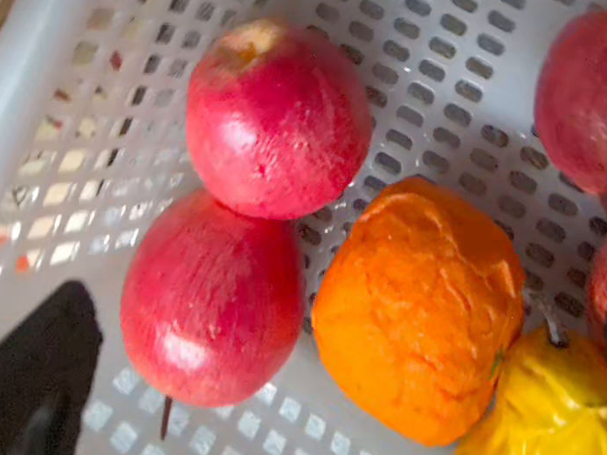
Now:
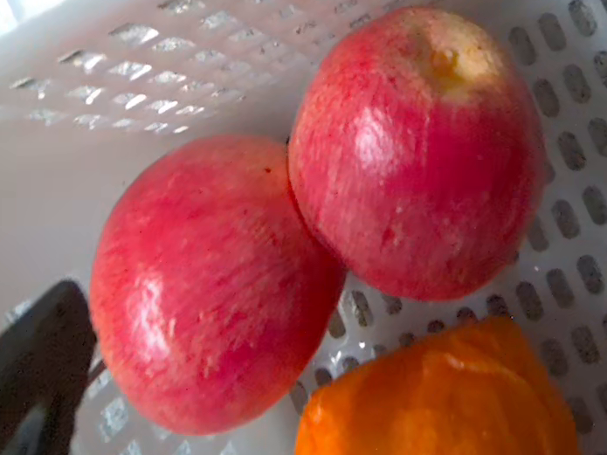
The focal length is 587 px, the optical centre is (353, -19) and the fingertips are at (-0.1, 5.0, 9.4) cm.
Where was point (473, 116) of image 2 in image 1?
[264, 66]
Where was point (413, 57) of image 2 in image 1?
[223, 63]
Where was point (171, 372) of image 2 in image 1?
[194, 354]
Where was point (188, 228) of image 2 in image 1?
[158, 264]
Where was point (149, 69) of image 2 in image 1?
[76, 186]
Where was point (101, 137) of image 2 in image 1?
[89, 263]
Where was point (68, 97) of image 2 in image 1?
[36, 235]
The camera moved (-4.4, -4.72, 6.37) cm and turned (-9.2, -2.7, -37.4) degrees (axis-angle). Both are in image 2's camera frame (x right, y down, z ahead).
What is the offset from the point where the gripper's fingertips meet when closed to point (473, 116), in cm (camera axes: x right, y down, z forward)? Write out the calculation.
Same point in image 1: (264, 66)
Lens distortion: small
With the camera's turn undone = (264, 66) rotated by (9.2, 2.7, 37.4) degrees = (287, -85)
Parallax in y = -85 - 116 = -201 px
Pixels from centre = -85 - (-19) = -66 px
Depth = (focal length × move down - pixels from centre × move ahead) / parallax = (587 × (-4.72) - (-66) × 6.37) / (-201) = (-2770.64 - (-420.42)) / (-201) = -2350.22 / (-201) = 11.7 cm
Right of the camera ≈ 2.4 cm
Down from the camera ≈ 2.5 cm
Offset = (right, down, depth) - fingertips = (2.4, 2.5, 11.7) - (-0.1, 5.0, 9.4) = (2.5, -2.5, 2.3) cm
Would the fingertips close on that exact spot? no
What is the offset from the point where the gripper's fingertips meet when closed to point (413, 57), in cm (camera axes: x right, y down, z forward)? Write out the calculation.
Same point in image 1: (223, 63)
Lens distortion: small
With the camera's turn undone = (223, 63) rotated by (9.2, 2.7, 37.4) degrees = (257, -112)
Parallax in y = -112 - 57 = -169 px
Pixels from centre = -112 - (-19) = -93 px
Depth = (focal length × move down - pixels from centre × move ahead) / parallax = (587 × (-4.72) - (-93) × 6.37) / (-169) = (-2770.64 - (-592.41)) / (-169) = -2178.23 / (-169) = 12.9 cm
Right of the camera = (x - centre x) × depth / focal length = (413 - 353) × 12.9 / 587 = 1.3 cm
Down from the camera = (y - centre y) × depth / focal length = (57 - (-19)) × 12.9 / 587 = 1.7 cm
Offset = (right, down, depth) - fingertips = (1.3, 1.7, 12.9) - (-0.1, 5.0, 9.4) = (1.4, -3.3, 3.5) cm
Would the fingertips close on that exact spot? no
